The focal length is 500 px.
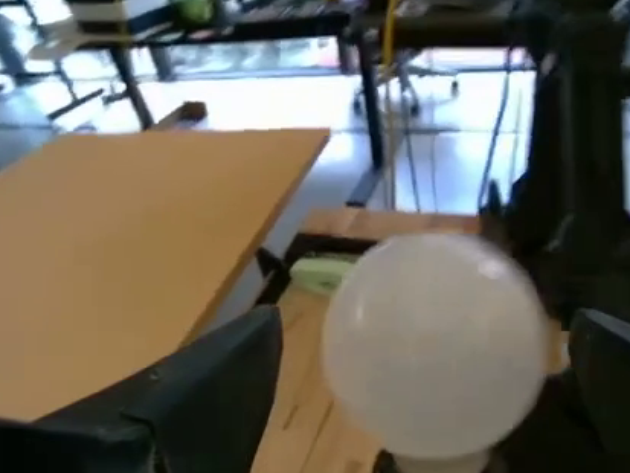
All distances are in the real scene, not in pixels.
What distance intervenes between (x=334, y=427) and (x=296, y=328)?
0.176 m

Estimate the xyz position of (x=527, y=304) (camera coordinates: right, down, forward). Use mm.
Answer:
(61, 19, 135)

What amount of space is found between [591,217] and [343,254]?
1.659ft

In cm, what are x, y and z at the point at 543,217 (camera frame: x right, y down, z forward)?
(25.6, -2.1, 52.8)

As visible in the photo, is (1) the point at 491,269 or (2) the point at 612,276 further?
(2) the point at 612,276

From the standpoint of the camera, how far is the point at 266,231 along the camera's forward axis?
0.828 m

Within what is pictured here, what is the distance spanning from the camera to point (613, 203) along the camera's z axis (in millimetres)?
331

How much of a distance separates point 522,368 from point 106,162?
3.765ft

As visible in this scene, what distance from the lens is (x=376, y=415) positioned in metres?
0.137

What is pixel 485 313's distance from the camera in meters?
0.129

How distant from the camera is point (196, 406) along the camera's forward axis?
0.070m

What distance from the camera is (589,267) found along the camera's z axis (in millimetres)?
327

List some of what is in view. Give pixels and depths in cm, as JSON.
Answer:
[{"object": "globe", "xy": [435, 345], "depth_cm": 12.8}]

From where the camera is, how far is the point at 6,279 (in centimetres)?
83.6

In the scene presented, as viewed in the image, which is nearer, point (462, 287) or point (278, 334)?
point (278, 334)

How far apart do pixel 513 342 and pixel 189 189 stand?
0.888 m

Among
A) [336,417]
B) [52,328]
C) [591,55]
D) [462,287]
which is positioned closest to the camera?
[462,287]

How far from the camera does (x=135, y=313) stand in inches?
27.84
